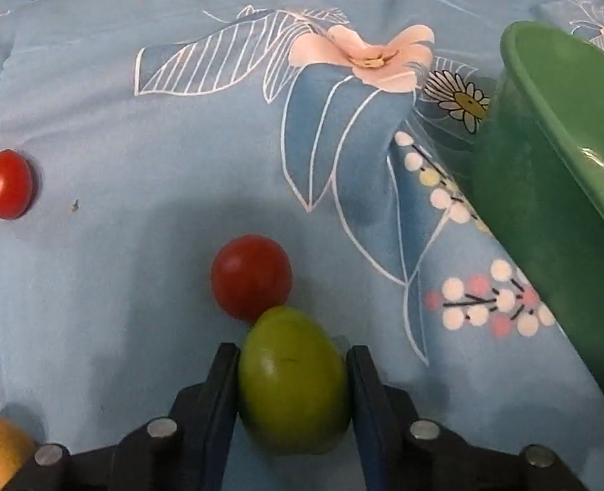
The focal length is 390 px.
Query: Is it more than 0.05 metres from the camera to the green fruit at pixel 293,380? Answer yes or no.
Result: yes
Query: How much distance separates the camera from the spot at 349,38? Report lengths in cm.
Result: 22.5 centimetres
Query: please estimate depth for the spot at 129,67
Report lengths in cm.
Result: 15.8 centimetres
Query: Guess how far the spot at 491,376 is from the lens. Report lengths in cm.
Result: 11.5 centimetres
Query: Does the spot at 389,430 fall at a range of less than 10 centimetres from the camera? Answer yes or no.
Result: yes
